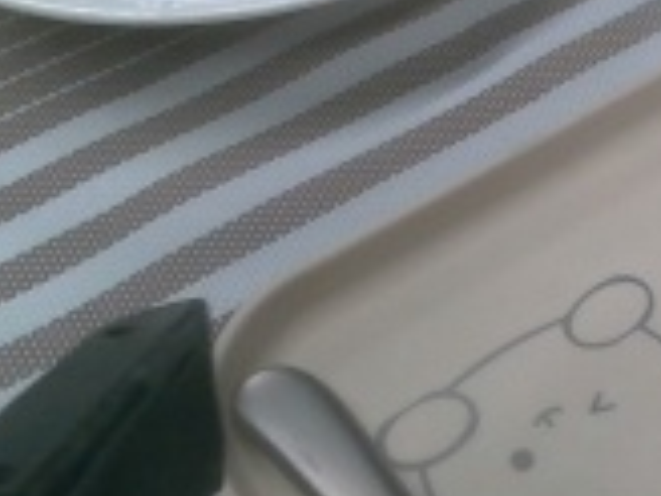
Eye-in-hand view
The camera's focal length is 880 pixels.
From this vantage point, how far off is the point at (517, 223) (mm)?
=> 198 millimetres.
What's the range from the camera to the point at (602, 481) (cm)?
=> 16.1 centimetres.
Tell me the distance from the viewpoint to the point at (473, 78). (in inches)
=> 9.1 inches.
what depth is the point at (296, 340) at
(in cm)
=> 18.8 centimetres.
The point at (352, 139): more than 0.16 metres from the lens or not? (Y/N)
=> Y.
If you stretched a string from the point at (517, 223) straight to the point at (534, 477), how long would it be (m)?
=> 0.061 metres.
